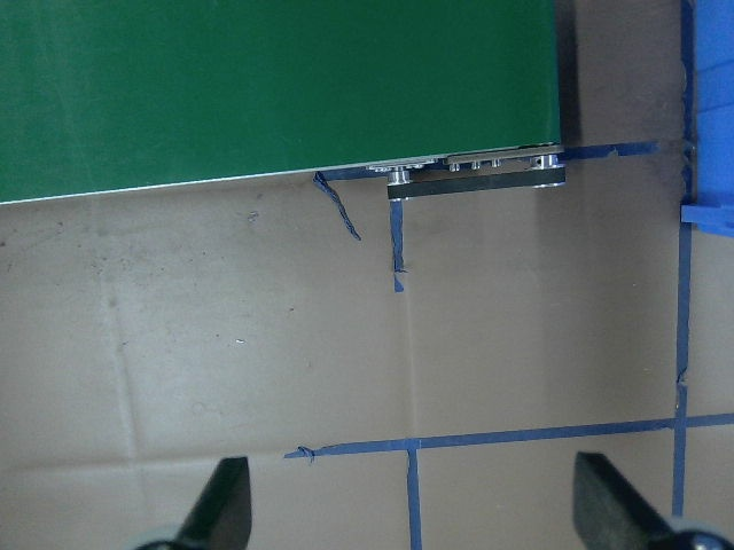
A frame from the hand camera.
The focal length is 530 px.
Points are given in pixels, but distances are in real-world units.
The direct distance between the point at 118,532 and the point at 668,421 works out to 50.7 cm.
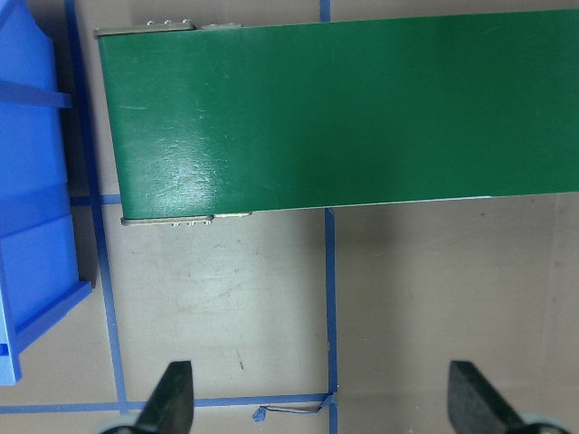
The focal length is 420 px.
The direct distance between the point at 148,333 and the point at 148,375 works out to 5.2 cm.
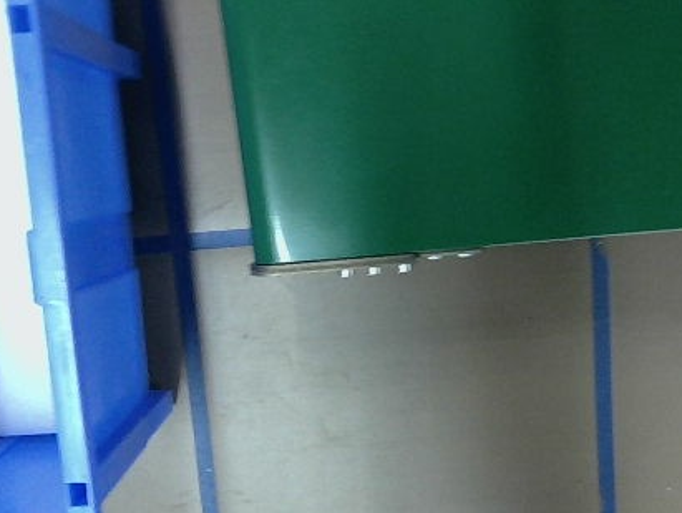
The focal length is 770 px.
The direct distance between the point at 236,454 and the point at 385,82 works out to 23.7 cm.
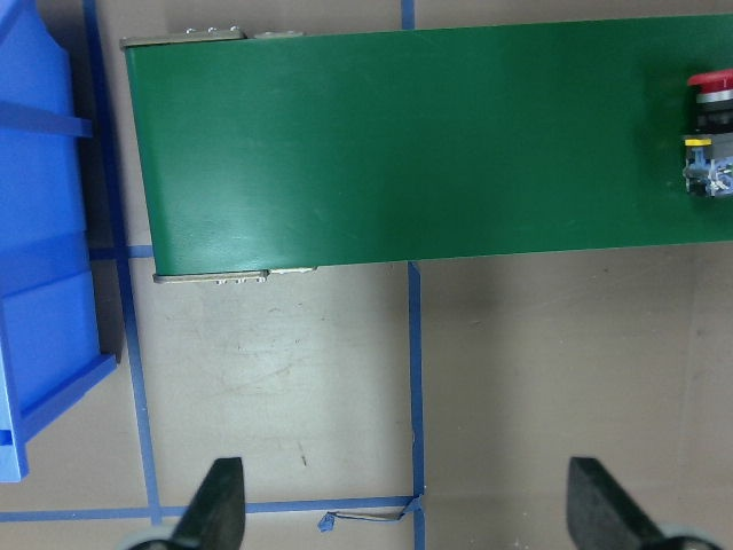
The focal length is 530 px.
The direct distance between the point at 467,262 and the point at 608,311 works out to 12.9 cm.
